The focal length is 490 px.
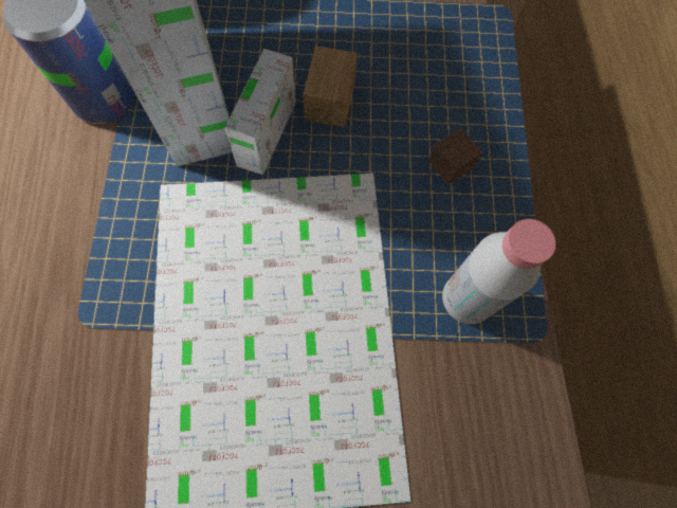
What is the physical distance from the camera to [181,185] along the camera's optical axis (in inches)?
19.02

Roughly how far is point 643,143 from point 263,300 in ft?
1.861

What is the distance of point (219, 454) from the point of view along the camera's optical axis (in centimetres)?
40.3

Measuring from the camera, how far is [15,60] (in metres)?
0.529

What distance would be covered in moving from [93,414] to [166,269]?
13.5cm

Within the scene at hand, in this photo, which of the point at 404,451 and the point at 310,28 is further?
the point at 310,28

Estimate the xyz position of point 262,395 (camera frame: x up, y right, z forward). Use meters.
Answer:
(-0.120, -0.064, 0.419)

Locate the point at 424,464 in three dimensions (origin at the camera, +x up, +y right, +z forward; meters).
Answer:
(-0.173, 0.071, 0.406)

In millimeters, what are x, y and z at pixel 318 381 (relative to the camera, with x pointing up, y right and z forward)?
(-110, -17, 424)

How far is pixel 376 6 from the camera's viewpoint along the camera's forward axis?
566mm

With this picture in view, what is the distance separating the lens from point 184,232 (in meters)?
0.467

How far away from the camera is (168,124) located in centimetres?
42.8

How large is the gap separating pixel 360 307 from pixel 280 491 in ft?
0.541

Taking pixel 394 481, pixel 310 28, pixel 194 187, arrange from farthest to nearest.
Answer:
1. pixel 310 28
2. pixel 194 187
3. pixel 394 481

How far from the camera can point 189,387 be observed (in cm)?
42.0

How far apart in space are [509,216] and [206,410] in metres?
0.332

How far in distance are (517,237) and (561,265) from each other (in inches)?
26.34

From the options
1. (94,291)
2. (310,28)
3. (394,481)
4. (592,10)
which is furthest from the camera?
(592,10)

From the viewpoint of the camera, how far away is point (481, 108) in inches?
20.61

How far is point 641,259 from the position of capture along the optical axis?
2.254 feet

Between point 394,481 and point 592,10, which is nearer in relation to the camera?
point 394,481

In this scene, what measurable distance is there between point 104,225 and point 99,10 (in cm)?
21.5
